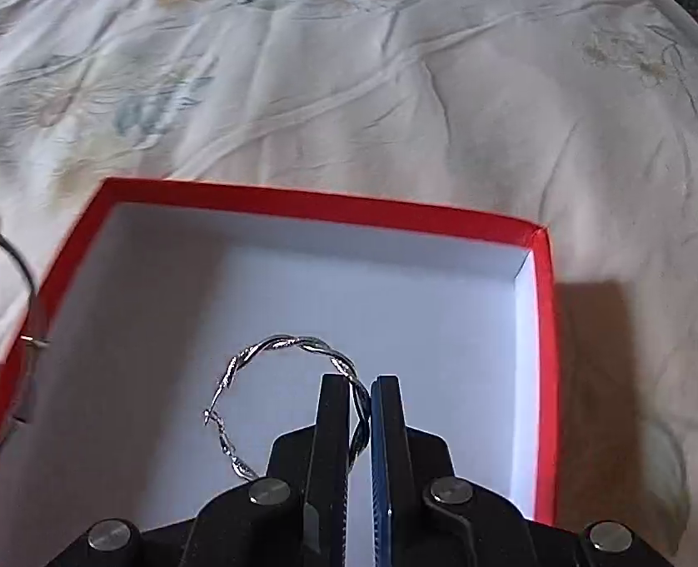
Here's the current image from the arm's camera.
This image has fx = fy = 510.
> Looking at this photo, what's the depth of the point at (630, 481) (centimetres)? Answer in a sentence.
Its depth is about 16.6 cm.
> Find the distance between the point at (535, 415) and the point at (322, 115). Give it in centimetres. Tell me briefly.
21.0 cm or so.
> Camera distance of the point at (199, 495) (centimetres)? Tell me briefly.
About 18.4 cm from the camera.
